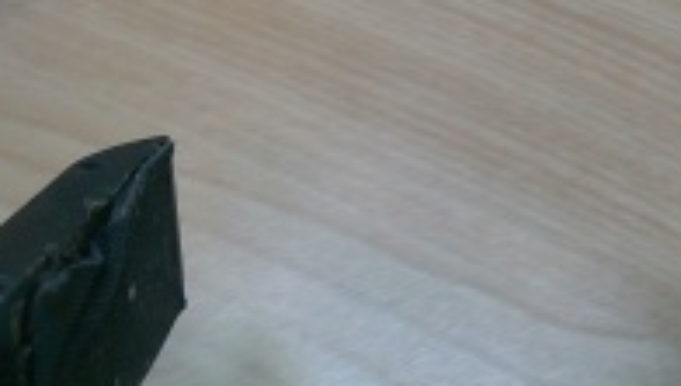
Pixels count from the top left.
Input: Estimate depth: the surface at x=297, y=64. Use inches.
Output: 5.7 inches.
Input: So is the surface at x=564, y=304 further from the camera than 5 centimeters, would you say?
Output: Yes.
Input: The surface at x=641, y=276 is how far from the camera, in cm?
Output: 12.0 centimeters.
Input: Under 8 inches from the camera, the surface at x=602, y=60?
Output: Yes.
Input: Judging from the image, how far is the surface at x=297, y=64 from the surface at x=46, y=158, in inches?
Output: 1.9 inches.
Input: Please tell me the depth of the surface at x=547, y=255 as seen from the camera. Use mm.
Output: 123 millimeters.
